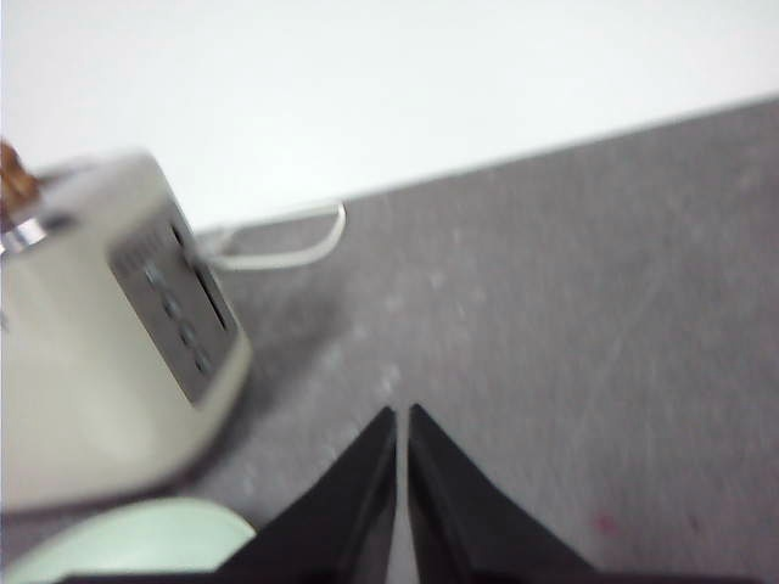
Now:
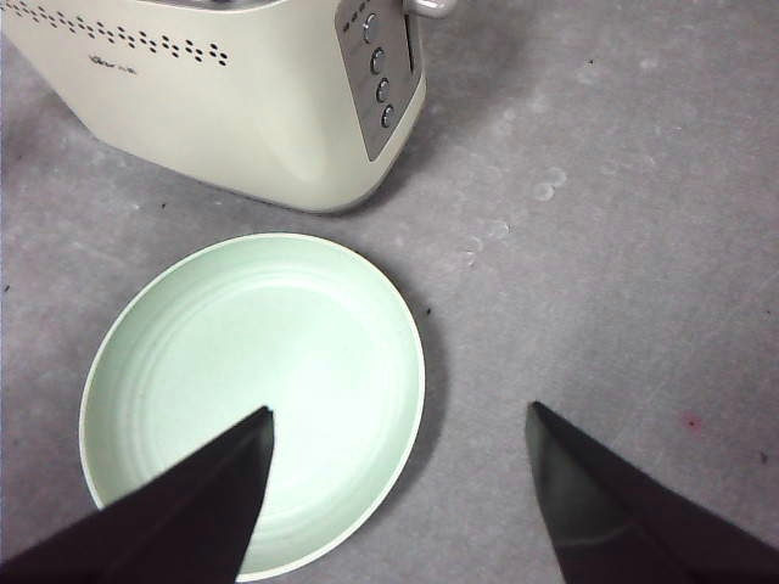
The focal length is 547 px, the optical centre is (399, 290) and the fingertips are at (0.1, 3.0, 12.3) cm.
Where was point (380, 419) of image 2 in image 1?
out of view
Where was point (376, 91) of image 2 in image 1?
[180, 335]
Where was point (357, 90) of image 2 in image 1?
[154, 331]
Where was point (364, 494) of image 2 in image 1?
out of view
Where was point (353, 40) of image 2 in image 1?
[137, 285]
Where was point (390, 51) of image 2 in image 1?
[187, 302]
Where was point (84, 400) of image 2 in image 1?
out of view
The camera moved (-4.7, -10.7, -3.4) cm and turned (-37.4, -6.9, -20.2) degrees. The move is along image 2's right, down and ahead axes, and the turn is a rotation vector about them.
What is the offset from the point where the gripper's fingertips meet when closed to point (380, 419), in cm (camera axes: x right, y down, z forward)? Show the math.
In image 1: out of view, so can't triangulate
Estimated depth ≈ 32.0 cm
Right of the camera = (x - centre x) * depth / focal length = (380 - 399) * 32.0 / 547 = -1.1 cm
Down from the camera = (y - centre y) * depth / focal length = (419 - 290) * 32.0 / 547 = 7.5 cm
Offset = (right, down, depth) - fingertips = (-1.1, 7.5, 32.0) - (0.1, 3.0, 12.3) = (-1.2, 4.5, 19.7) cm
If I closed now, would that point be between the fingertips? no
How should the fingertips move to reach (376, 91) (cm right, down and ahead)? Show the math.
In image 1: (180, 335)
Lens distortion: small
Without the rotation = (180, 335) rotated by (37.4, 6.9, 20.2) degrees = (283, -137)
Disparity in y = -137 - 91 = -228 px
Pixels from centre = -137 - 290 = -427 px
Depth = (focal length * move down - pixels from centre * move ahead) / disparity = (547 * (-10.7) - (-427) * (-3.4)) / (-228) = (-5852.9 - 1451.8) / (-228) = -7304.7 / (-228) = 32.0 cm
Right of the camera = (x - centre x) * depth / focal length = (376 - 399) * 32.0 / 547 = -1.3 cm
Down from the camera = (y - centre y) * depth / focal length = (91 - 290) * 32.0 / 547 = -11.6 cm
Offset = (right, down, depth) - fingertips = (-1.3, -11.6, 32.0) - (0.1, 3.0, 12.3) = (-1.4, -14.6, 19.7) cm
If I closed now, would that point be between the fingertips? no
